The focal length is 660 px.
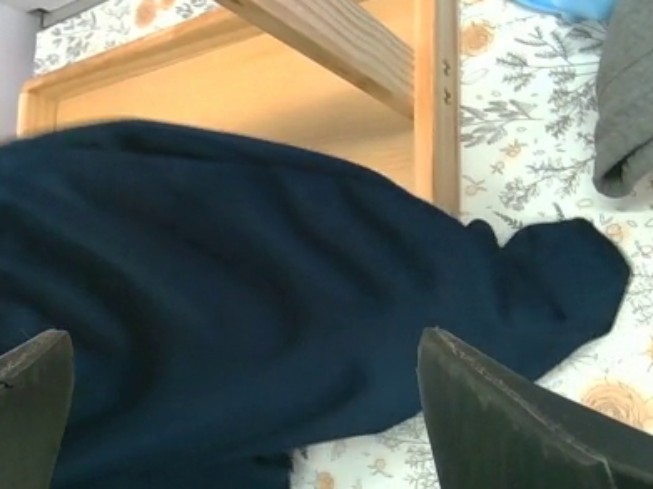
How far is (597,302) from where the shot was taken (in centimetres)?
45.2

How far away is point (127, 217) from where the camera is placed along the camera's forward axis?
32.0 centimetres

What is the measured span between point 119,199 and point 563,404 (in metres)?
0.257

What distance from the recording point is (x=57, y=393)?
13.0 cm

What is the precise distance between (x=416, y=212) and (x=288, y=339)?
112mm

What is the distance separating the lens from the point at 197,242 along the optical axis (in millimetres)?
348

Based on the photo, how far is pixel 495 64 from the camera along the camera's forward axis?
21.02 inches

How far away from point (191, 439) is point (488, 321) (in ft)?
0.683

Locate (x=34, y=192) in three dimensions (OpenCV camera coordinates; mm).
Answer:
(-134, -24, 289)

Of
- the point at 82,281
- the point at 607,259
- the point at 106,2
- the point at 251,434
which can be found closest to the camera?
the point at 82,281

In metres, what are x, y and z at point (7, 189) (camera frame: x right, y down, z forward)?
(-0.145, -0.025, 0.284)

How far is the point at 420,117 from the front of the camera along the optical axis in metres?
0.503

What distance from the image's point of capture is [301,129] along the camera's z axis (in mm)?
622

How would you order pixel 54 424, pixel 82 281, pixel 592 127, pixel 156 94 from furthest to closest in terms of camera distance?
pixel 156 94, pixel 592 127, pixel 82 281, pixel 54 424

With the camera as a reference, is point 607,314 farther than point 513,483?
Yes

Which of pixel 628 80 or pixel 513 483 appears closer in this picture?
pixel 513 483

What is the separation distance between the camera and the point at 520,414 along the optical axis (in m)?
0.097

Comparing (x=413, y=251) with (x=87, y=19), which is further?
(x=87, y=19)

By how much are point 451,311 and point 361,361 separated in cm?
6.8

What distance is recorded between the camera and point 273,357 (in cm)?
39.2

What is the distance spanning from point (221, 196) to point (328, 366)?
0.135m

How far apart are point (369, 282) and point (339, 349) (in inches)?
1.82

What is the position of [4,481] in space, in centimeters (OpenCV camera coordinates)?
(-5.3, 3.9, 10.1)
